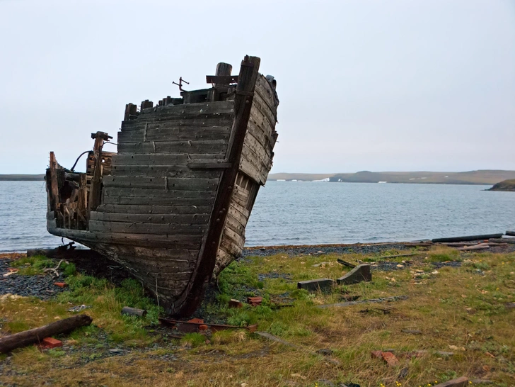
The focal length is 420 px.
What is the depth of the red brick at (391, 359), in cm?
581.2
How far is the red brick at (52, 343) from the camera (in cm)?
636.7
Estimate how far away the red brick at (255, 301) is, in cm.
943.0
